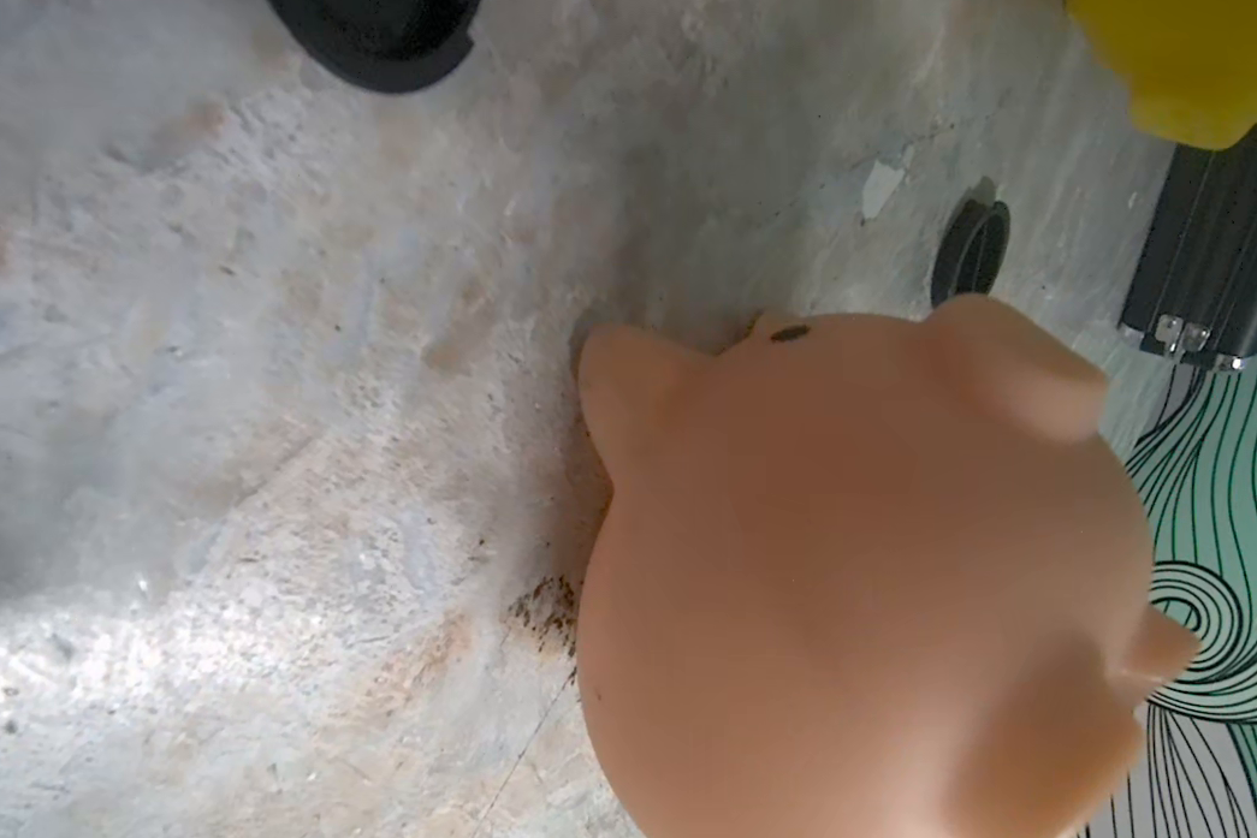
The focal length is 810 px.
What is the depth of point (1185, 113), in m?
0.214
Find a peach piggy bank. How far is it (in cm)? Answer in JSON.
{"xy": [881, 646], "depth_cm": 12.4}
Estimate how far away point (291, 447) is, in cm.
12.6
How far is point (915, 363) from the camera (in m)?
0.136
